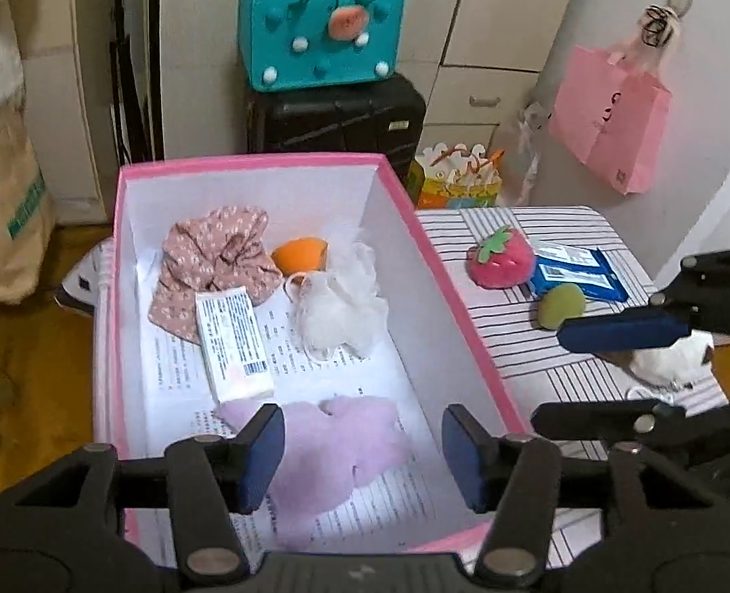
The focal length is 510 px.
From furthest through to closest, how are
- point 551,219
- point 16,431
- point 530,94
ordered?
point 530,94 → point 16,431 → point 551,219

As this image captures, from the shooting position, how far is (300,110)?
89.6cm

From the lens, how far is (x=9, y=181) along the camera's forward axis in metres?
0.820

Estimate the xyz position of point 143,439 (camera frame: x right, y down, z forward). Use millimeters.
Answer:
(-138, 89, 284)

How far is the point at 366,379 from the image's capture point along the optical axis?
383mm

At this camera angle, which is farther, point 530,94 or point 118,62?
point 530,94

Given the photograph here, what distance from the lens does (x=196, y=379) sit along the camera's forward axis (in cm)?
35.2

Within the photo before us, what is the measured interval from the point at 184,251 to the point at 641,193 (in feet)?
3.478

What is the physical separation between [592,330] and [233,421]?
0.761 feet

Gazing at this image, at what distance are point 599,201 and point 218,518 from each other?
1296 millimetres

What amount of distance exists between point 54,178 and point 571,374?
4.166ft

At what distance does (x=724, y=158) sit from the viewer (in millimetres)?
805

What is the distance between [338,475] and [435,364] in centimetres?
10.1

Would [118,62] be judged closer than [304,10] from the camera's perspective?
No

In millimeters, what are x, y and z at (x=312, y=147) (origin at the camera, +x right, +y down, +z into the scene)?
(-103, -293, 960)

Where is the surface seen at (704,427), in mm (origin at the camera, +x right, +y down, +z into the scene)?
(109, 42, 132)

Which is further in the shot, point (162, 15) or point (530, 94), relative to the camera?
point (530, 94)

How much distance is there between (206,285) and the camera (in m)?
0.369

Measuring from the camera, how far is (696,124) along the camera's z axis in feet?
2.808

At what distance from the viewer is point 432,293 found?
13.28 inches

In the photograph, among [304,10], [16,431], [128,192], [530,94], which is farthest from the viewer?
[530,94]

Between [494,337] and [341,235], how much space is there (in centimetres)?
16.4

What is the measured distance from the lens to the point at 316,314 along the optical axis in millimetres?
366
